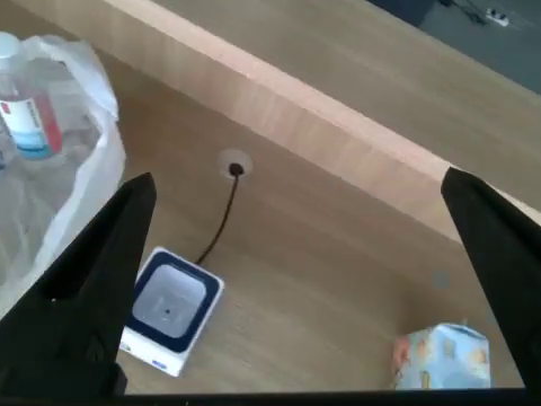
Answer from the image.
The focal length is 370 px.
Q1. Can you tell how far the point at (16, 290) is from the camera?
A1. About 39.3cm

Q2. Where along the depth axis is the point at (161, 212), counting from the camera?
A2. About 49.2cm

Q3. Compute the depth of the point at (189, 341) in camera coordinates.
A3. About 41.8cm

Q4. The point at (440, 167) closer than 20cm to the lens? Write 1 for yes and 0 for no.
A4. 0

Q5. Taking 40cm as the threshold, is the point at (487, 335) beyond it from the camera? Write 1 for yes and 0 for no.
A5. 1

